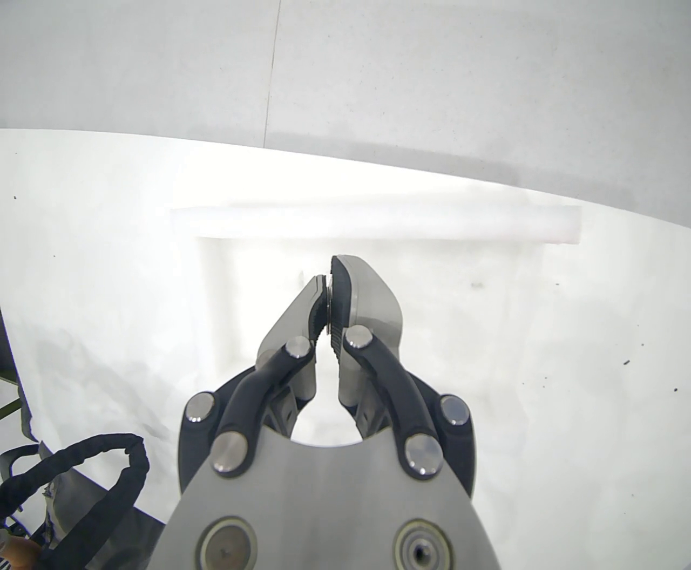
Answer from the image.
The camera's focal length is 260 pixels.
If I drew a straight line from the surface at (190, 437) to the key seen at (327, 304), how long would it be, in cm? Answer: 7
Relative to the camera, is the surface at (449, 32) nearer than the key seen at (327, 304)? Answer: no
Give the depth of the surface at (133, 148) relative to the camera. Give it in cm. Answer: 23
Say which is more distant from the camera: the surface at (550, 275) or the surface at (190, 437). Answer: surface at (550, 275)
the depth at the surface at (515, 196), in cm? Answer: 16
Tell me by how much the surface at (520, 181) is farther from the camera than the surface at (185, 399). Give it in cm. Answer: 35
